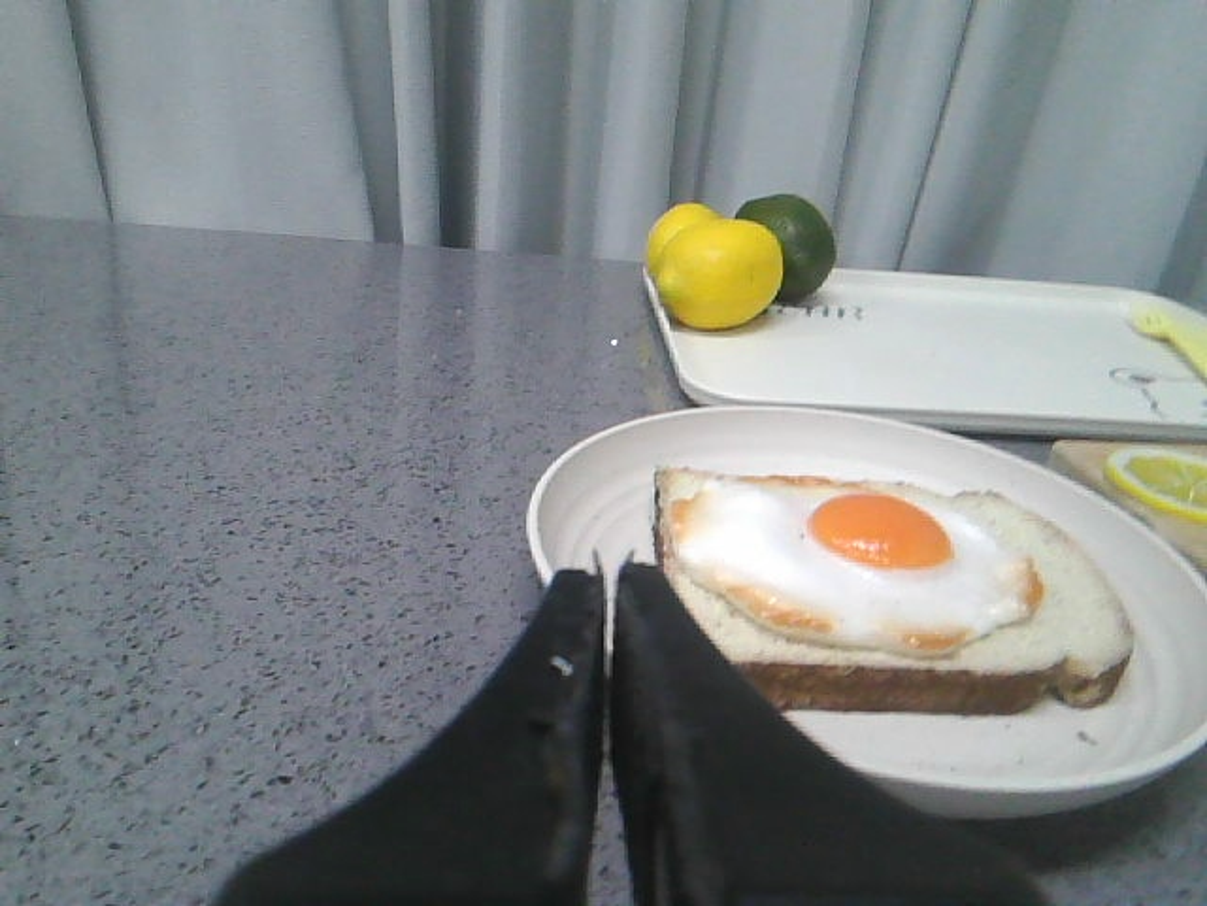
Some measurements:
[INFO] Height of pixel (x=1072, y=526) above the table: 17 mm
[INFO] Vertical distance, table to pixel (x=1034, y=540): 19 mm
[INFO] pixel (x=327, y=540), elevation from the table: 0 mm
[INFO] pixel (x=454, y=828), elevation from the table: 111 mm
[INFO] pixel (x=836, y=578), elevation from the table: 25 mm
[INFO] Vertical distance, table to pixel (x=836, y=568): 25 mm
